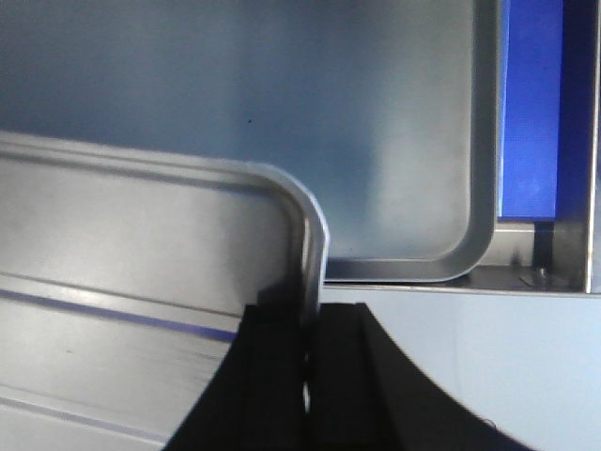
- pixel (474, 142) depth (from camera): 26 centimetres.
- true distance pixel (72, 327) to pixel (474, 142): 21 centimetres.
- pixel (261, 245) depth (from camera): 13 centimetres.
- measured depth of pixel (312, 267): 12 centimetres.
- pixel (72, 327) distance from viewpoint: 15 centimetres.
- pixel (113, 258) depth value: 14 centimetres.
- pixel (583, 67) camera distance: 24 centimetres.
